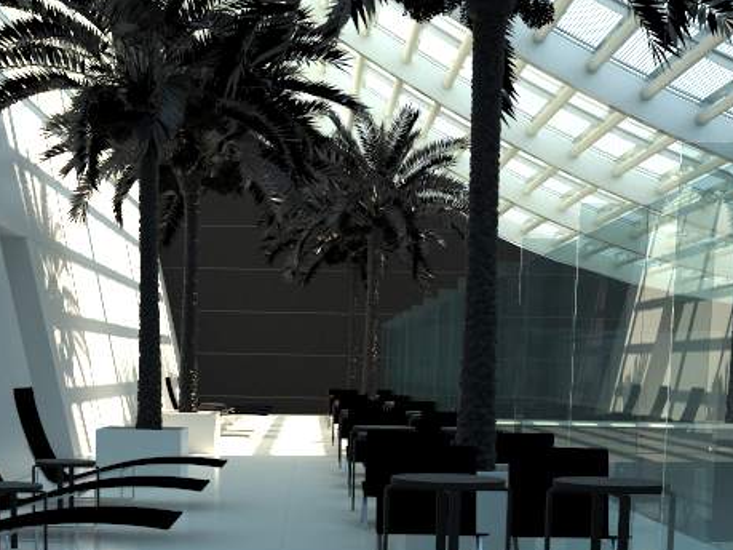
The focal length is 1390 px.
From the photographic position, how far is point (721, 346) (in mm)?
7785

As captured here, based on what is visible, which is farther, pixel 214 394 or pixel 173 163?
pixel 214 394

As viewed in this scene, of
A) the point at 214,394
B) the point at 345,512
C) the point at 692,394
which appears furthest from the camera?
the point at 214,394

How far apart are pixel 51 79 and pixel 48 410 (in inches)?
230

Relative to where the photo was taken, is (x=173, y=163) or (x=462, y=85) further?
(x=462, y=85)

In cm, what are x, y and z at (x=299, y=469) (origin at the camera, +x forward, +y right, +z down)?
(1919, -92, 266)

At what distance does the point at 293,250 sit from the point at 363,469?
22451 mm

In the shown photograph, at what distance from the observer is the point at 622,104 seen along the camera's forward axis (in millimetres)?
23110

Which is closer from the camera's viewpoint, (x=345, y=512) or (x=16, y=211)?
(x=345, y=512)

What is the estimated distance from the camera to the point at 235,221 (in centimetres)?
4155

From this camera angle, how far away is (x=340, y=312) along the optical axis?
136ft

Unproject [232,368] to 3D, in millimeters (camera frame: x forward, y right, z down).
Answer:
(41252, -3956, 2734)

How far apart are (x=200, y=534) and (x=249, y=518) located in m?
1.36

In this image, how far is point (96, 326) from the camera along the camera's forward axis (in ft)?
84.1

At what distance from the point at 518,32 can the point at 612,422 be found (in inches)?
528

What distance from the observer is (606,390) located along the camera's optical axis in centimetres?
1060

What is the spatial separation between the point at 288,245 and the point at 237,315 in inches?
144

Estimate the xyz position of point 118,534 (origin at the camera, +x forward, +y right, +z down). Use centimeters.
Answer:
(1127, -204, 212)

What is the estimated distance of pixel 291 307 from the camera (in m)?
41.4

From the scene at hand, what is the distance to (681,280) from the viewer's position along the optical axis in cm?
780

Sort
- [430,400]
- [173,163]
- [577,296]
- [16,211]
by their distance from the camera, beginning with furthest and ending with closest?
1. [430,400]
2. [173,163]
3. [16,211]
4. [577,296]

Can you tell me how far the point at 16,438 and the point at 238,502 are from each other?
3917 mm

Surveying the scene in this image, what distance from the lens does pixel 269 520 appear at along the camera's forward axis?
12641 mm
